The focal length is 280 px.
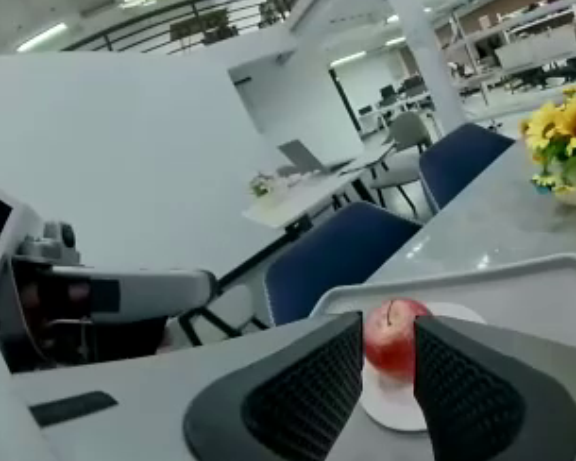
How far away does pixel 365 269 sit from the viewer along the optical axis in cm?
57.9

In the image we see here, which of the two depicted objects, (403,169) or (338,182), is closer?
(338,182)

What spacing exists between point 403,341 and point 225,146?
2858 millimetres

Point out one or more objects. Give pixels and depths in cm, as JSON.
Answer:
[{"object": "apple", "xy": [393, 339], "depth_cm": 24.0}]

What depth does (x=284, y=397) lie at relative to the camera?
0.248 ft

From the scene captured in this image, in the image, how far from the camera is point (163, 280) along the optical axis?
20.2 cm

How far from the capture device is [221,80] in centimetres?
281.0

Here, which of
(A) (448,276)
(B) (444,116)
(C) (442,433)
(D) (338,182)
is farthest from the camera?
(B) (444,116)

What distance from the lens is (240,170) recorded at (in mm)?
2928

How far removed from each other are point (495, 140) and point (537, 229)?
0.49m

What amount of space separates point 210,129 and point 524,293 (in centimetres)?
291.0

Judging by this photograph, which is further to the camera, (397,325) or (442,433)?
(397,325)

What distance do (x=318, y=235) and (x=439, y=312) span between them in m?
0.33

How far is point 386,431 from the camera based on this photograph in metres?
0.24

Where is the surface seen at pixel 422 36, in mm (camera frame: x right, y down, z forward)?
(1264, -1988, 2254)

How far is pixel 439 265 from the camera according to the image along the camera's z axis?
16.01 inches

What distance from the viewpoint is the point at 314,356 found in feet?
0.28

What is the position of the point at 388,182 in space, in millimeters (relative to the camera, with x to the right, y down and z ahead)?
(671, -322, 1837)
